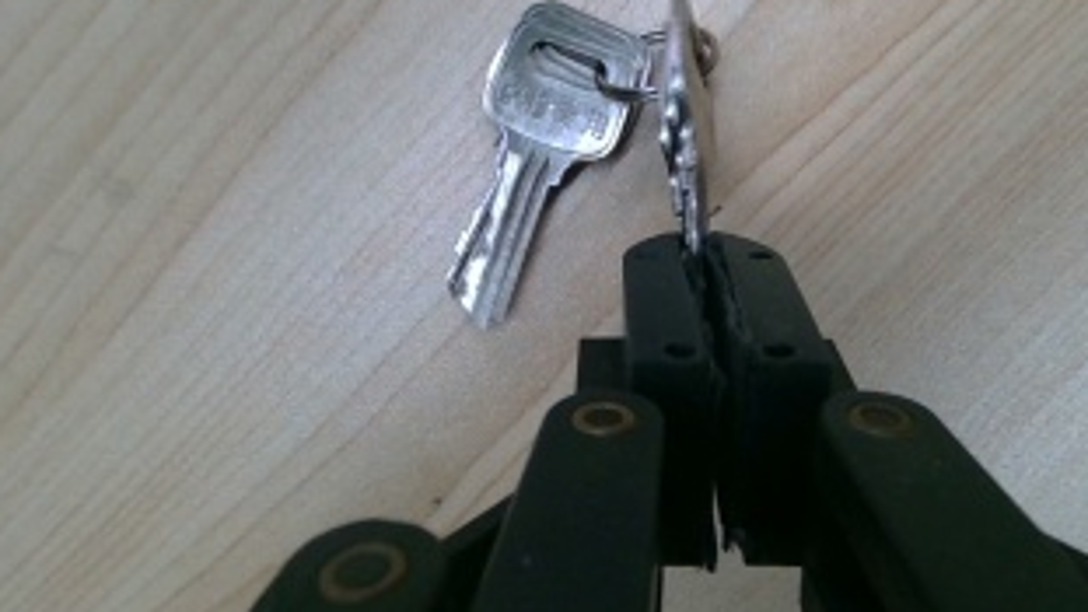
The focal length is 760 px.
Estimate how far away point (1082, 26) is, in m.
0.13
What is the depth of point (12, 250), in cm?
13.9
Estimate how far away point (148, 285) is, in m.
0.14
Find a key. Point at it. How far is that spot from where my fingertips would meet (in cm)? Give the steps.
Where the fingertips would meet: at (684, 306), depth ≈ 11.4 cm
Key: at (564, 54), depth ≈ 13.0 cm
Ahead = object depth - fingertip depth = 13.0 - 11.4 = 1.6 cm
Right of the fingertips ≈ -1.9 cm
Down from the fingertips ≈ -4.2 cm
Total distance = sqrt(ahead^2 + right^2 + down^2) = sqrt(1.6^2 + (-1.9)^2 + (-4.2)^2) = 4.9 cm
